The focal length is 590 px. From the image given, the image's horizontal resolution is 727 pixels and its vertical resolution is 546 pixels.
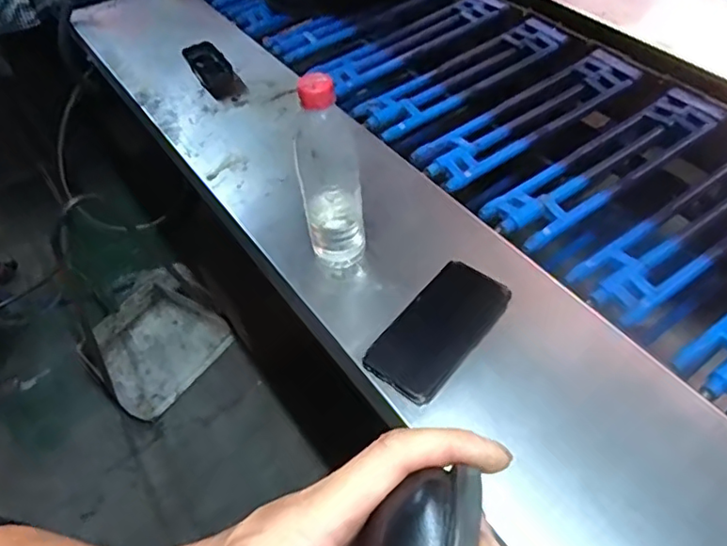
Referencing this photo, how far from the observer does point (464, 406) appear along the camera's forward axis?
1.869 ft

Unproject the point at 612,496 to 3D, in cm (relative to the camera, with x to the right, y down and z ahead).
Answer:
(21.1, 18.9, 50.5)

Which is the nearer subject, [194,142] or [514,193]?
[514,193]

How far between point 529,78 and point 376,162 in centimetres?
36.7

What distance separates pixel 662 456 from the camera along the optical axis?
518 mm

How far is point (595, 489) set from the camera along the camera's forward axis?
510 mm

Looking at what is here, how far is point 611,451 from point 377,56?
0.805 metres

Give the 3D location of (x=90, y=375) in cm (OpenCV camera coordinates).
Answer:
(-73.2, 27.3, 157.2)

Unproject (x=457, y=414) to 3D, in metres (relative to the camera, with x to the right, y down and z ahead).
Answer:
(0.089, 0.134, 0.563)

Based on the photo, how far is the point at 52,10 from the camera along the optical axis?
4.015 feet

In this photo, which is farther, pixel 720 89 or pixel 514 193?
pixel 720 89

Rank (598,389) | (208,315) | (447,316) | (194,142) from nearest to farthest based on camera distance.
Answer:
(598,389) < (447,316) < (194,142) < (208,315)

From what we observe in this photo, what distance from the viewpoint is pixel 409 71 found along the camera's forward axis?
1.035 metres

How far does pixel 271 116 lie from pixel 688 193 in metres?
0.602

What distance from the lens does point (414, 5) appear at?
1.201 m

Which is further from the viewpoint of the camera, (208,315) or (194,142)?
(208,315)

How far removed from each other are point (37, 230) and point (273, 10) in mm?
1193

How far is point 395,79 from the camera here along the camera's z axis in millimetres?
1019

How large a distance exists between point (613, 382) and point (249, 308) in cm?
115.8

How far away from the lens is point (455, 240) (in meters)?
0.722

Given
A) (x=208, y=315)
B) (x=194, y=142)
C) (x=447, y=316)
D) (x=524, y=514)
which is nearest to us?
(x=524, y=514)

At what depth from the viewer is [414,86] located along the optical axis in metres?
1.006

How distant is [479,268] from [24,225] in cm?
182.6
